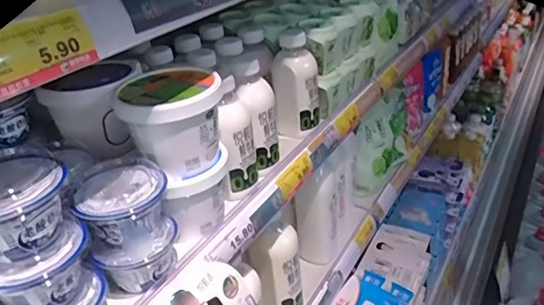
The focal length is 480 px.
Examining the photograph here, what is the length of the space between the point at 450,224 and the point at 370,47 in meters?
0.796

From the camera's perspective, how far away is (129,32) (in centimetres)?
38.7

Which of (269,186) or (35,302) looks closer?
(35,302)

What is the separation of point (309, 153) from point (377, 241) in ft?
1.706

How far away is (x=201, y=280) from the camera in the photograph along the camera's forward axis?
49.8 centimetres

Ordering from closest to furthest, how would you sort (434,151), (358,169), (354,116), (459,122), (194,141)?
1. (194,141)
2. (354,116)
3. (358,169)
4. (434,151)
5. (459,122)

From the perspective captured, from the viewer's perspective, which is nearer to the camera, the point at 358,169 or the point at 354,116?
the point at 354,116

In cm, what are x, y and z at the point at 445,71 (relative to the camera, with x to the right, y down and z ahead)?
(57.2, -26.7, 158.6)

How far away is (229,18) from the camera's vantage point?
83.5 centimetres

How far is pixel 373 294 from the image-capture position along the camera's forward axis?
3.096 feet

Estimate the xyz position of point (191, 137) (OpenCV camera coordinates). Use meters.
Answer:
(-0.084, -0.015, 0.503)

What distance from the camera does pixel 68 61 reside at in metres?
0.342

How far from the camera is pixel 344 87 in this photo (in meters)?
0.833

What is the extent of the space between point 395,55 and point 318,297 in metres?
0.545

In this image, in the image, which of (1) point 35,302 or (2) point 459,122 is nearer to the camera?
(1) point 35,302

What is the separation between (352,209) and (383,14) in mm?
429

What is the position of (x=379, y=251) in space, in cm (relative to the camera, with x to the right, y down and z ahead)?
(25.3, 23.3, 113.5)

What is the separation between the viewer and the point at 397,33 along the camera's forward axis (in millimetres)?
1035

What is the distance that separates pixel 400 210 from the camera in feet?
4.275

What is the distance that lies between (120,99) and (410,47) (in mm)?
809

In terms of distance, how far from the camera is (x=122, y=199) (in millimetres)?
461

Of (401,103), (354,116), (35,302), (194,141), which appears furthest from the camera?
(401,103)

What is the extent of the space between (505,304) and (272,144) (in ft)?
3.703
